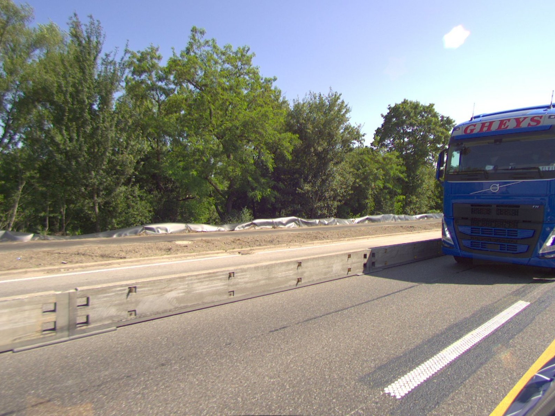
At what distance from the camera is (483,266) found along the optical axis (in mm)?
8449

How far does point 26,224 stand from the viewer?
13.8 metres

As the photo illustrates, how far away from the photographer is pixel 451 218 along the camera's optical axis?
8.50 m

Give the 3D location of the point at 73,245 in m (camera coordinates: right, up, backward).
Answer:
(-5.66, -1.01, -9.42)

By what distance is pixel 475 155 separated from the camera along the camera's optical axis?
32.3 ft

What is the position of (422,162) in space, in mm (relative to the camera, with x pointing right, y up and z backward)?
(13351, 4085, -31983)

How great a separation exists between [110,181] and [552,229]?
14.0 meters

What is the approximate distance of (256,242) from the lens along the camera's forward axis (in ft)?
39.6

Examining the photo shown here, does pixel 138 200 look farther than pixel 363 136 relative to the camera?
No

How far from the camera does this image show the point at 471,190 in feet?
31.4

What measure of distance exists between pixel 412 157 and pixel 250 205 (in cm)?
1822

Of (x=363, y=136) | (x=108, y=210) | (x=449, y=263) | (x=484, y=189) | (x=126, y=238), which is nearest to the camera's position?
(x=484, y=189)

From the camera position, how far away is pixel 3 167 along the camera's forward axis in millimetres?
12662

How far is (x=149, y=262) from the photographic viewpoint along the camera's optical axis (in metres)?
8.61

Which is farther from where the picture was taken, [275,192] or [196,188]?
[275,192]

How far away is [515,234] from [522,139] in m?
2.27

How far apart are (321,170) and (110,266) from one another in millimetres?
16734

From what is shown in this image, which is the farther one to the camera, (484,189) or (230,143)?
(230,143)

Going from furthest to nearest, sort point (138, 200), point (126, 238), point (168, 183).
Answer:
point (168, 183)
point (138, 200)
point (126, 238)

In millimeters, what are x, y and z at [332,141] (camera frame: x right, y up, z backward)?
(3432, 3980, -21576)

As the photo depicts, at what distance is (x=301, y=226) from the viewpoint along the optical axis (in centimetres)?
1812

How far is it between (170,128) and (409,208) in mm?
23076

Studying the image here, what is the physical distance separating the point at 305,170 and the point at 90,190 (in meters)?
15.2
